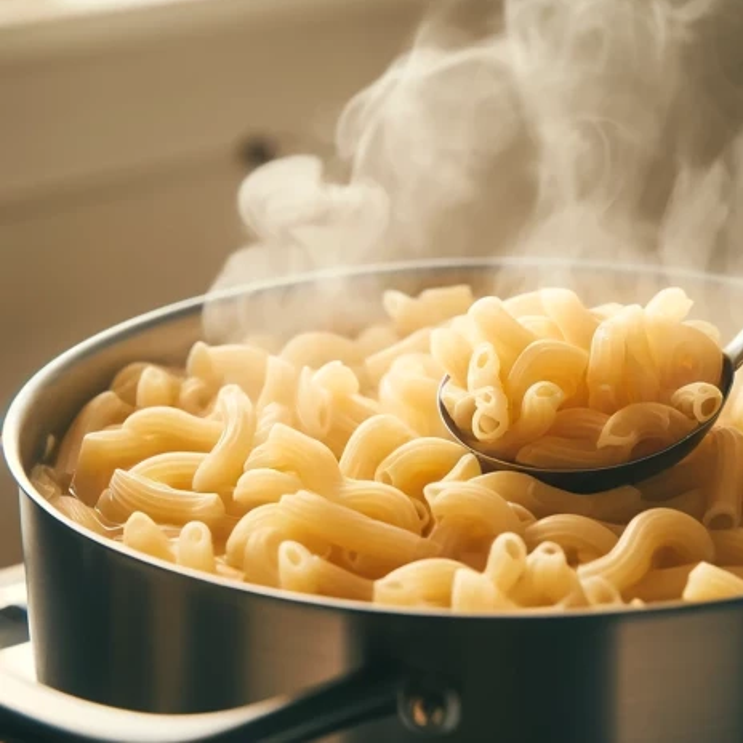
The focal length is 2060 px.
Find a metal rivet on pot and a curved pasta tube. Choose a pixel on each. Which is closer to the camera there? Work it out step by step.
Metal rivet on pot: at (429, 708), depth ≈ 40.2 cm
Curved pasta tube: at (647, 545), depth ≈ 47.5 cm
Depths: 40.2 < 47.5
Closer to the camera: metal rivet on pot
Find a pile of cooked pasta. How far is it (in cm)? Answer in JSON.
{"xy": [526, 396], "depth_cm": 51.2}
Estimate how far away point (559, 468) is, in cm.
51.1
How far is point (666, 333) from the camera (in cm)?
53.0
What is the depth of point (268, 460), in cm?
51.4
